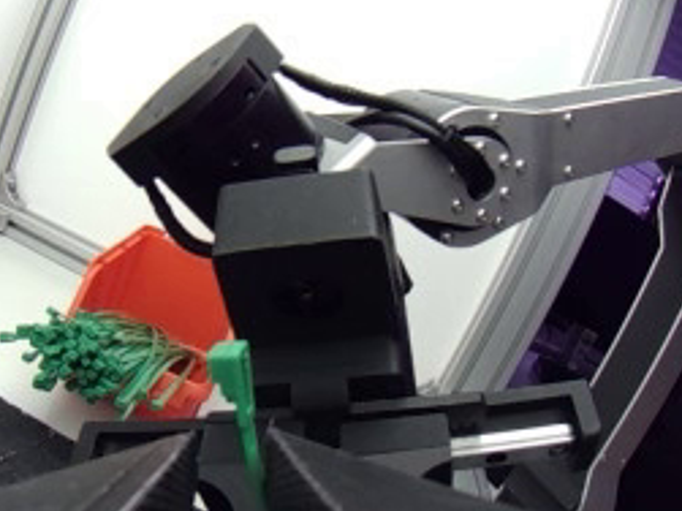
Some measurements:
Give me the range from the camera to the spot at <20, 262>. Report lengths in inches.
approx. 28.8 inches
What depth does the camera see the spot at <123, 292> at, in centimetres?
approx. 66.2 centimetres
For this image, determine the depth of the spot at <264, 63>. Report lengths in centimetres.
approx. 20.5 centimetres
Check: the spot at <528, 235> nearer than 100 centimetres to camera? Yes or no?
yes
